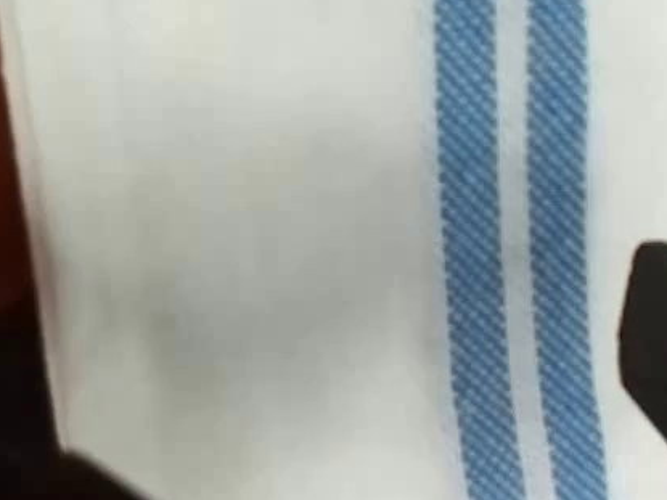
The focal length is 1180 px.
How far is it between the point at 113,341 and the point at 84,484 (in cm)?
8.4

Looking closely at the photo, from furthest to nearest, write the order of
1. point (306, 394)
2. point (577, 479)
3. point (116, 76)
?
point (577, 479) > point (306, 394) > point (116, 76)

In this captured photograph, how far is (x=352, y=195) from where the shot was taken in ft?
0.625

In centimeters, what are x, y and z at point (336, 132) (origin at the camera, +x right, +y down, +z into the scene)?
(0.0, -1.8, 18.7)

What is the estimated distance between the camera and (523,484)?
0.704 ft

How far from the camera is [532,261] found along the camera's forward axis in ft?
0.671

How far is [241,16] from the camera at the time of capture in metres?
0.176

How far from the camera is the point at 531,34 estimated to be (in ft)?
0.639

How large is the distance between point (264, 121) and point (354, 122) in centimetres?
1.5

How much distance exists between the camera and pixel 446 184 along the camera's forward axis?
0.642 ft

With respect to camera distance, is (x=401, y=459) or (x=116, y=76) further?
(x=401, y=459)

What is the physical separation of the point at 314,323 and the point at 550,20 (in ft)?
0.199

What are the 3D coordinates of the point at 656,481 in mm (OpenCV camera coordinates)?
(53, 39, 221)

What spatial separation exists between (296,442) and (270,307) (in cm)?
2.4

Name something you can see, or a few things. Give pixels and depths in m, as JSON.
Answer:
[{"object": "dishcloth", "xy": [629, 49], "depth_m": 0.202}]

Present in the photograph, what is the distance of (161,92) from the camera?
0.175 metres

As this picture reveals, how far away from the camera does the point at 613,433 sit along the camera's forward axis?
0.710ft
